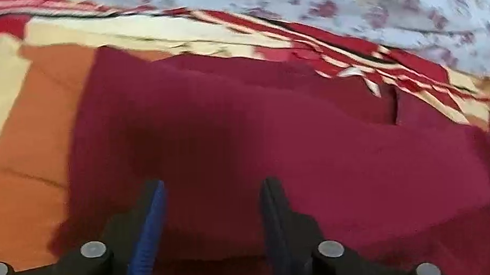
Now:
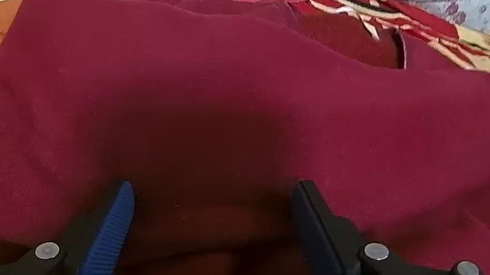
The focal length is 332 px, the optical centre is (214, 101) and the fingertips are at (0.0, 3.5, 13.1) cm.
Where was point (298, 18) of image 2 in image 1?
[313, 83]
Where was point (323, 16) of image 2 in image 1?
[333, 79]
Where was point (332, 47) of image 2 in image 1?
[338, 106]
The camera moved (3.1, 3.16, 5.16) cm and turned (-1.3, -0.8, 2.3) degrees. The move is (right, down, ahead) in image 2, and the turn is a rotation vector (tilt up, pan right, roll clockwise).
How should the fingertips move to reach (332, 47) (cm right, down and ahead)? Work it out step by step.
In image 1: (338, 106)
Lens distortion: too large to triangulate
Estimated depth ≈ 20.5 cm
Right of the camera ≈ 7.8 cm
Down from the camera ≈ -3.5 cm
From the fingertips = (right, down, depth) - fingertips = (7.8, -3.5, 20.5) - (0.0, 3.5, 13.1) = (7.8, -7.0, 7.4) cm
Is that point where the fingertips would close? no
